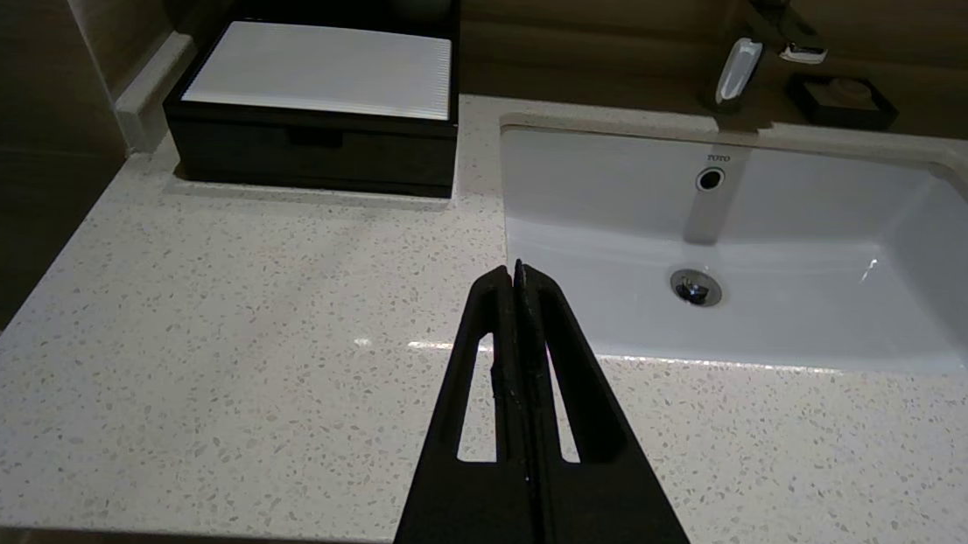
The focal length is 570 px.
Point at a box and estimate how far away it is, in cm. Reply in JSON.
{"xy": [316, 124], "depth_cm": 41.7}
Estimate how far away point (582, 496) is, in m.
0.079
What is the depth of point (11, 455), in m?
0.299
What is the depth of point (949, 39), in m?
0.621
